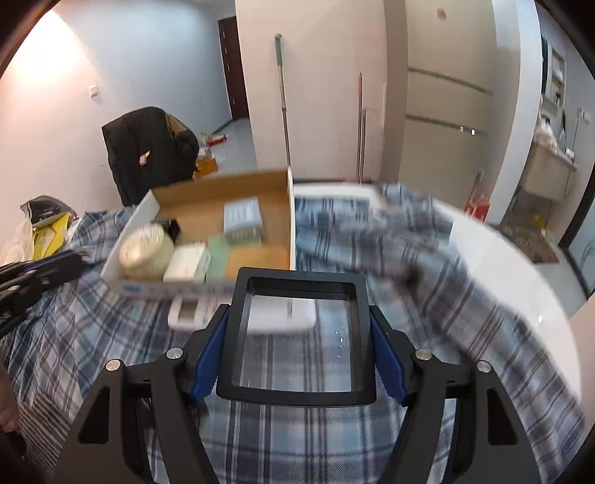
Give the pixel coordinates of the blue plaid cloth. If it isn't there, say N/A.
(446, 298)
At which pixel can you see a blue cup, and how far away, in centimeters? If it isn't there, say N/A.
N/A
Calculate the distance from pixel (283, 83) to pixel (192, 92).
210 centimeters
